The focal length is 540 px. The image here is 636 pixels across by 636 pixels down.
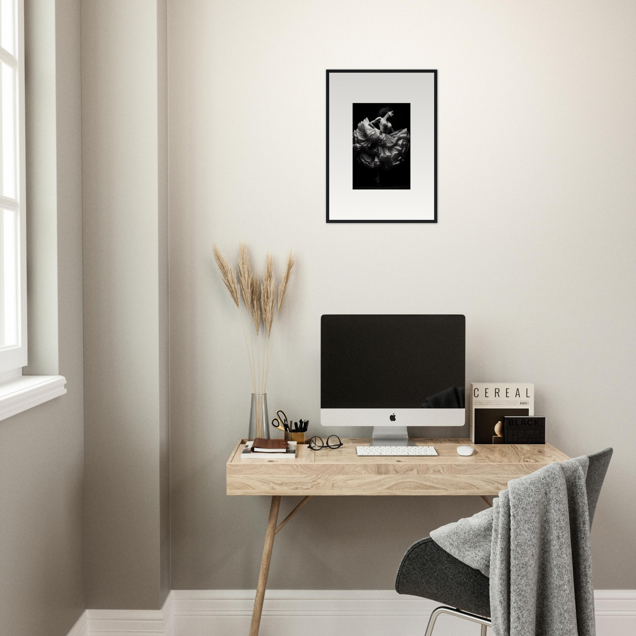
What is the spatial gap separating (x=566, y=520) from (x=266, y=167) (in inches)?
64.2

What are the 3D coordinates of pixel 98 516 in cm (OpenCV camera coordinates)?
(-84, 75, 207)

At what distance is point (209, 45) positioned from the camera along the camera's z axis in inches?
86.1

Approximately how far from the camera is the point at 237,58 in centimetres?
219

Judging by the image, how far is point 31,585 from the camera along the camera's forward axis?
65.7 inches

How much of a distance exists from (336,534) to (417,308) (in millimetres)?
987

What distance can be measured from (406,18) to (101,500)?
223cm

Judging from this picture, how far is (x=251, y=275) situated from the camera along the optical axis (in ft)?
7.07

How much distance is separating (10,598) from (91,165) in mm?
1458

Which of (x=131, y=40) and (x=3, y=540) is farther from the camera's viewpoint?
(x=131, y=40)

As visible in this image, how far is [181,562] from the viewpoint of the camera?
7.35 ft

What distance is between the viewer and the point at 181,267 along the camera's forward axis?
2.22m

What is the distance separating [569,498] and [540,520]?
4.6 inches

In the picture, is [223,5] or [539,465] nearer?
[539,465]

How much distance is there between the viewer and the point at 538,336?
2223 millimetres

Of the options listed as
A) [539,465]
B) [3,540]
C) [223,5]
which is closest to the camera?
[3,540]

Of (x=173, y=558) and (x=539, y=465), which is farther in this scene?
(x=173, y=558)

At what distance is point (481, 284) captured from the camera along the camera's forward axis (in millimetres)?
2215

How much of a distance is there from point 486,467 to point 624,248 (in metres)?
1.10

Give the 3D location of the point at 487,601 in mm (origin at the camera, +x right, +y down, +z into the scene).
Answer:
(461, 769, 1478)

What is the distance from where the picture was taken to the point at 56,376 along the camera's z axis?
1795 millimetres

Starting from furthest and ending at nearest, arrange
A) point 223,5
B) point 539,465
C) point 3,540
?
point 223,5 > point 539,465 > point 3,540

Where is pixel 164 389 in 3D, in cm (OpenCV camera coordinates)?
(-61, 28, 215)
